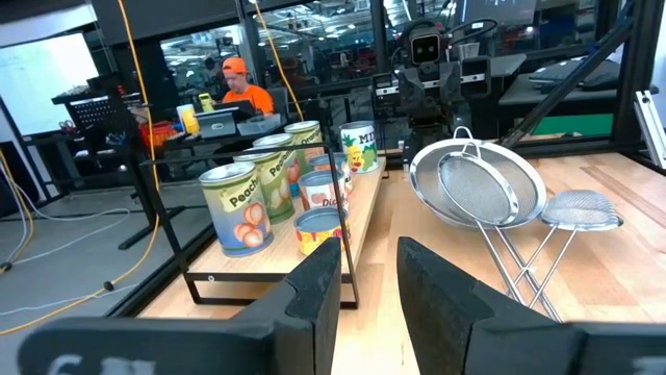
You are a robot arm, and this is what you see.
Question: Are the gripper and the mixed-fruit can at <317, 225> aligned to within 1.9 inches? Answer yes or no.
Answer: No

Question: how far do I still have to push forward to be even with the mixed-fruit can at <317, 225>
Use inches. No need to be exact.
Answer: 10 inches

Question: How much further along its pointing direction must the tool tip go to reach the level of the glossy paper-labelled can at <230, 182> (inches)? No need to be exact.
Answer: 10 inches

